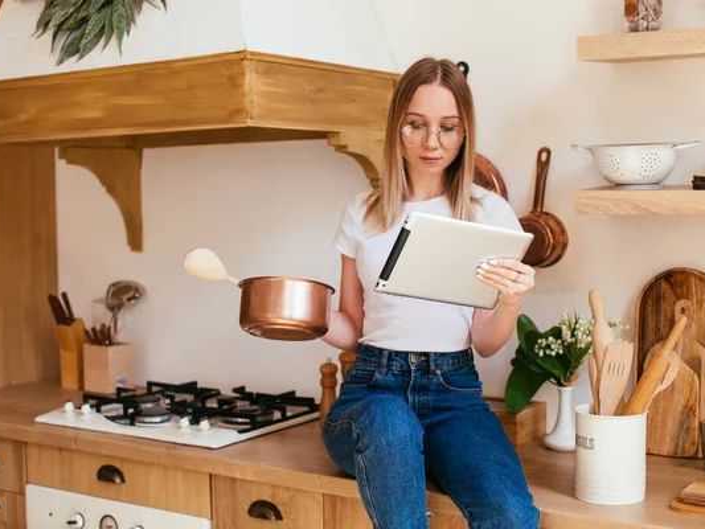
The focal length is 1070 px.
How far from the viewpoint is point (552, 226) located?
2.37 meters

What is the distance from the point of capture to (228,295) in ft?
9.71

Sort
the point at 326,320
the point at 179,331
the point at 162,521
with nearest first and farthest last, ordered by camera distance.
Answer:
the point at 326,320
the point at 162,521
the point at 179,331

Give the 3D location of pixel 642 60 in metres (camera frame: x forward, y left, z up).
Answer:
(2.21, -0.60, 0.42)

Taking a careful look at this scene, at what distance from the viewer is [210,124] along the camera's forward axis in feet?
7.42

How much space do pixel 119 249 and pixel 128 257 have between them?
0.16 feet

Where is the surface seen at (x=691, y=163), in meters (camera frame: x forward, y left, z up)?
(2.22, -0.70, 0.21)

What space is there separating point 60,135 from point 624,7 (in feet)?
4.27

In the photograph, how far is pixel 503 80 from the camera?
244cm

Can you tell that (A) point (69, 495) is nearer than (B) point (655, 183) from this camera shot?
No

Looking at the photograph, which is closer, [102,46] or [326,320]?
[326,320]

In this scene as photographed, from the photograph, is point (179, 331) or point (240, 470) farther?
point (179, 331)

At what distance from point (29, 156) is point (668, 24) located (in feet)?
6.38

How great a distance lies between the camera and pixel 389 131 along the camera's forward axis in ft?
7.01

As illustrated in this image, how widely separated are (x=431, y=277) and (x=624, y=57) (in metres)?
0.59

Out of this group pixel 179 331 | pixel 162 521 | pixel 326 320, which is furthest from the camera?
pixel 179 331

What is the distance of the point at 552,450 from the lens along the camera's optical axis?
229cm

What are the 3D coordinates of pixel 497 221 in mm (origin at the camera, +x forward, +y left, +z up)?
(2150, -292, 86)

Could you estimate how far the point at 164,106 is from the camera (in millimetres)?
2341

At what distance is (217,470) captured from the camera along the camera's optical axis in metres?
2.27

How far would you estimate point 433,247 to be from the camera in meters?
1.86

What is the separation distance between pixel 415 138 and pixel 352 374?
0.49 metres

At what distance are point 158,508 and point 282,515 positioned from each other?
1.16 ft
